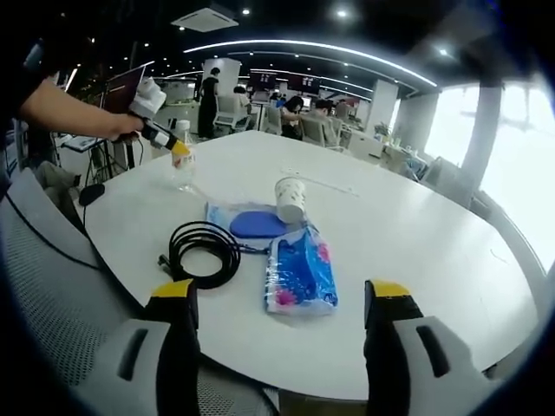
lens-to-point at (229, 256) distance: 27.7 cm.
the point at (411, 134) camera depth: 390.8 cm.
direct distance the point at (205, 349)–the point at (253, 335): 6.4 cm.
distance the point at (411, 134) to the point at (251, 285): 562.3 cm.
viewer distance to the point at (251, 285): 25.0 cm.
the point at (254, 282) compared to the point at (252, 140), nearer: The point at (254, 282).
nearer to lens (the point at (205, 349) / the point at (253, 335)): The point at (205, 349).
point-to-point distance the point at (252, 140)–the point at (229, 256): 81.7 cm.
